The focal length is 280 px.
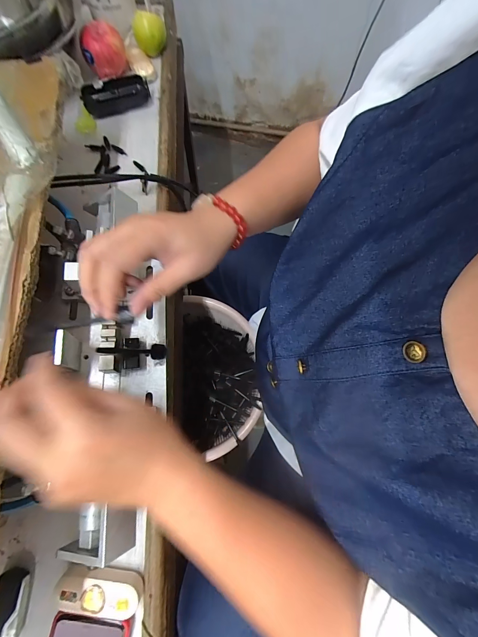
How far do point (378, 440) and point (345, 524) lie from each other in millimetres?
85

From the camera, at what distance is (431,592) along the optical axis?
0.551 feet

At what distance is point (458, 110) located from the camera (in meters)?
0.164

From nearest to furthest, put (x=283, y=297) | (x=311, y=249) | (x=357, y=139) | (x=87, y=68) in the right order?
(x=357, y=139)
(x=311, y=249)
(x=283, y=297)
(x=87, y=68)

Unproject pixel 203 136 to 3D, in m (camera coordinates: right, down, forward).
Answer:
(-0.170, -0.865, 1.318)

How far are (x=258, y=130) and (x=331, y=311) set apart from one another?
1.348 meters

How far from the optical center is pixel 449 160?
168 millimetres

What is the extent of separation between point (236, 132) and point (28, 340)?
1340 millimetres

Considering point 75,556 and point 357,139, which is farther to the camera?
point 75,556

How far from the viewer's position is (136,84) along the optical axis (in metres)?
0.487

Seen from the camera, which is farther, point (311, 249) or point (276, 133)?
point (276, 133)

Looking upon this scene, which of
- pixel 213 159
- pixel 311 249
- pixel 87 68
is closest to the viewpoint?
pixel 311 249

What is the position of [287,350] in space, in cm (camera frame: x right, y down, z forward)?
(4.5, 2.9, 25.6)

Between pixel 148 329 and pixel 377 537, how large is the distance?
0.302m

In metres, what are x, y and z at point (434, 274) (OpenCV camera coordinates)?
(0.121, -0.027, 0.172)

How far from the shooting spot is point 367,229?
208mm

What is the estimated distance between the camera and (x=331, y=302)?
225mm

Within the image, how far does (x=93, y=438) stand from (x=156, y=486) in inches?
2.42

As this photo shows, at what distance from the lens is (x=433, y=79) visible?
16.9 cm

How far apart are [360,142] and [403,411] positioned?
0.190 metres

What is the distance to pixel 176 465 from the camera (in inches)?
8.34

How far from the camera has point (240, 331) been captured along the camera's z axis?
59.8cm

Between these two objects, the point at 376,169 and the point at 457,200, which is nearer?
the point at 457,200
